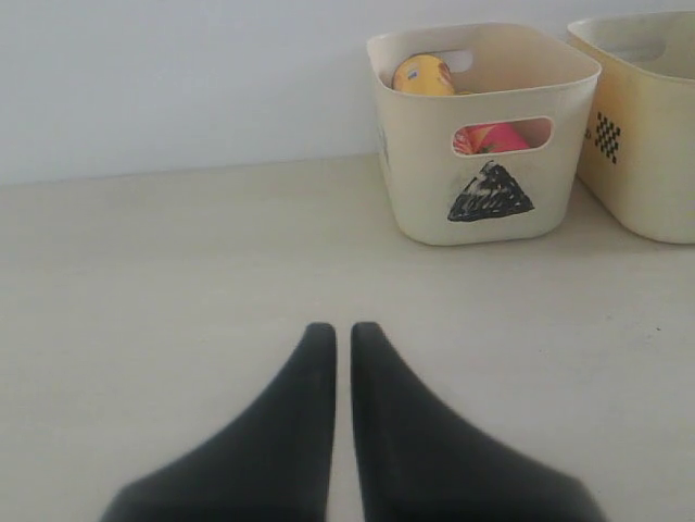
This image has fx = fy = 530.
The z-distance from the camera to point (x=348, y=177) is 24.7 inches.
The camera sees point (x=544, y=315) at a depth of 15.8 inches.
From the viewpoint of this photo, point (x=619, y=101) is 17.7 inches away.
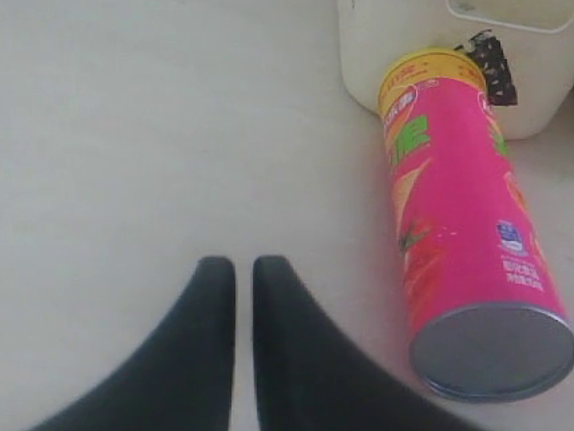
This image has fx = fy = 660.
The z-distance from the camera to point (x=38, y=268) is 12.7 inches.
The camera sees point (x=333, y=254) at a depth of 14.5 inches.
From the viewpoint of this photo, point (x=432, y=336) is 11.6 inches away.
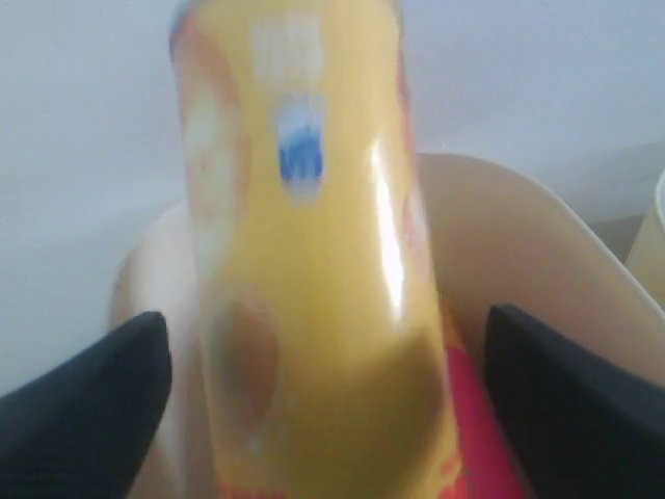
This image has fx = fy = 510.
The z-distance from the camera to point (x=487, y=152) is 9.4 inches.
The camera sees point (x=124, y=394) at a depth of 3.6 inches.
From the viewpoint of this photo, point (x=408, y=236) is 4.2 inches away.
